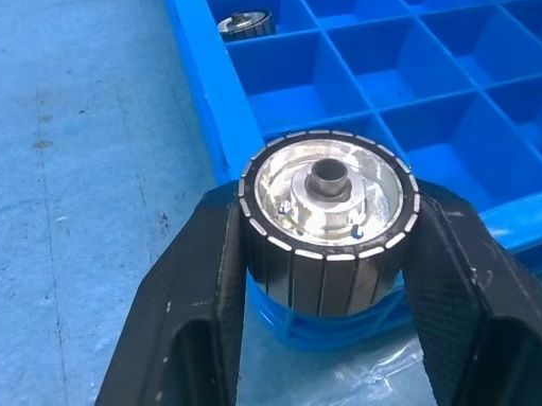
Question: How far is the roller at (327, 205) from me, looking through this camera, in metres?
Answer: 0.08 m

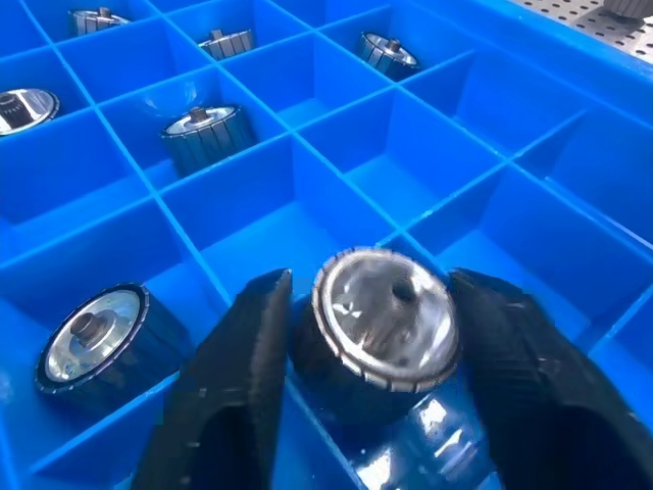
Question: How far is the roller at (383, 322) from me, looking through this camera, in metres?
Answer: 0.09 m

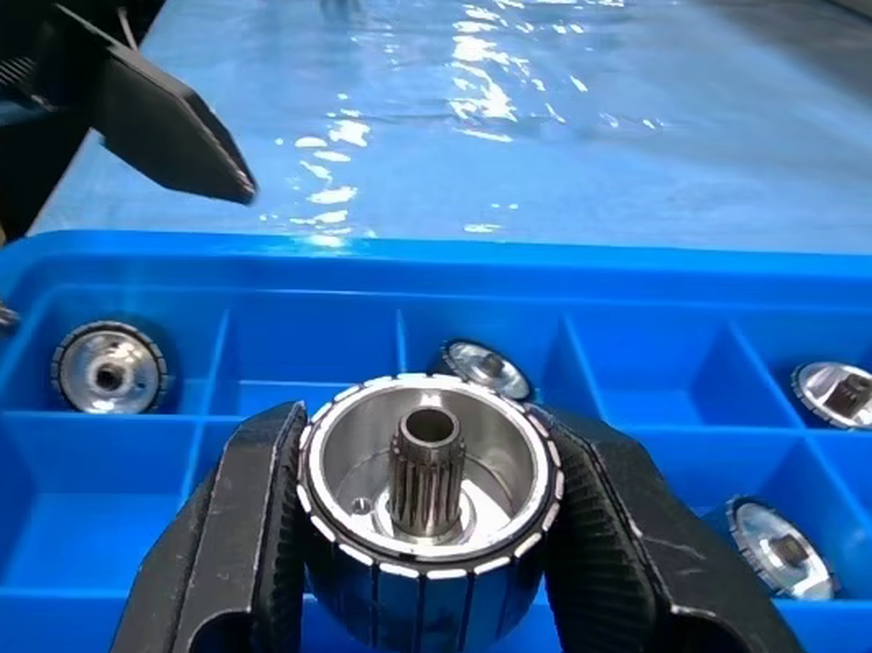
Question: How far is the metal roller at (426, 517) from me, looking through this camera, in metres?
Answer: 0.08 m

